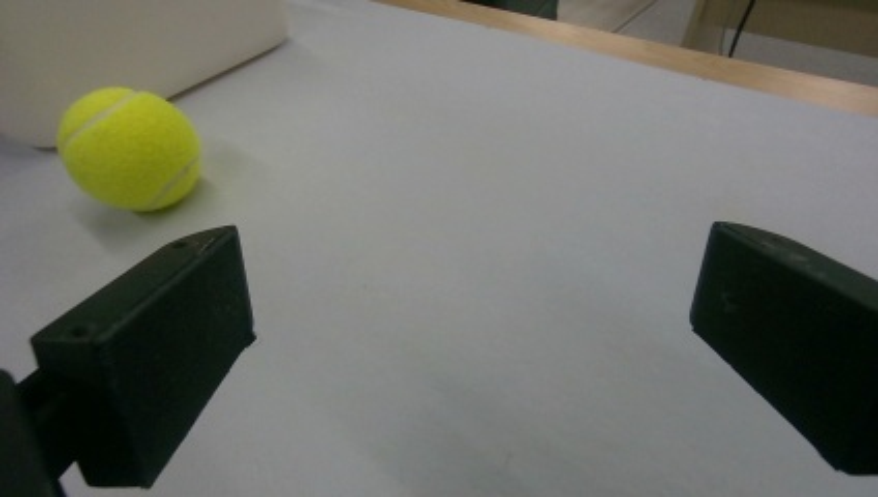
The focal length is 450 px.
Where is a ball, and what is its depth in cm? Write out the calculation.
Position in the image: (129, 148)
Edge pixels: (128, 88), (128, 210)
Span in the image = 210 - 88 = 122 px
Physical span ≈ 6.4 cm
Depth = focal length · physical span / span in the image = 450 · 6.4 / 122 = 23.6 cm
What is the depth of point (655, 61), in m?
0.40
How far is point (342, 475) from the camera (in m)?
0.16
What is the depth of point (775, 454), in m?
0.16
